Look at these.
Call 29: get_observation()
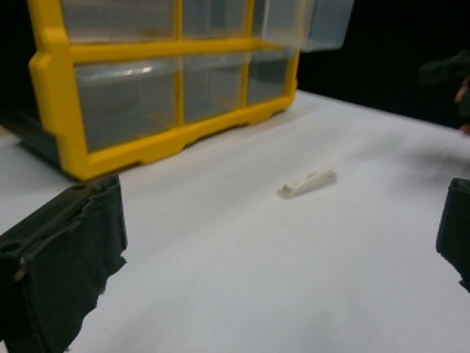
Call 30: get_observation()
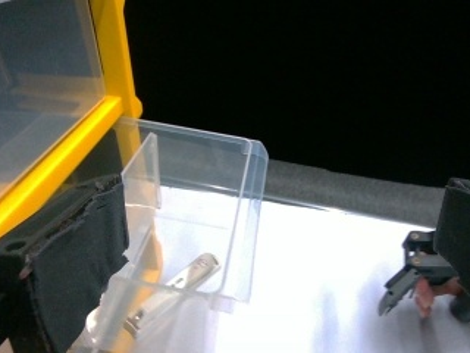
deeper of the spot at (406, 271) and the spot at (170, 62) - The spot at (170, 62).
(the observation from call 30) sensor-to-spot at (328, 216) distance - 43 cm.
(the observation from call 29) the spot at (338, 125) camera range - 51 cm.
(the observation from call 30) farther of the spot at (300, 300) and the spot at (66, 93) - The spot at (300, 300).
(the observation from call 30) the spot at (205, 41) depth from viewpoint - 106 cm.
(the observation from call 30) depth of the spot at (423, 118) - 112 cm.
